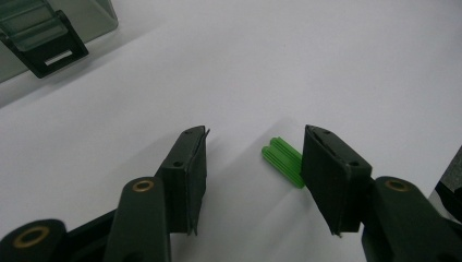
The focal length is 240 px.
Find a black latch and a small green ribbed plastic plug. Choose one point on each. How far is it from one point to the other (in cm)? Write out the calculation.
Black latch: at (51, 51), depth ≈ 11.3 cm
Small green ribbed plastic plug: at (282, 161), depth ≈ 11.2 cm
Gap across the image ≈ 12.2 cm
Depth gap = 11.3 - 11.2 = 0.1 cm
Straight-line distance = sqrt(gap across the image^2 + depth gap^2) = sqrt(12.2^2 + 0.1^2) = 12.2 cm
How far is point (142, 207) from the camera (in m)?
0.054
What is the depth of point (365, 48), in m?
0.156
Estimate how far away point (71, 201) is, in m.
0.098
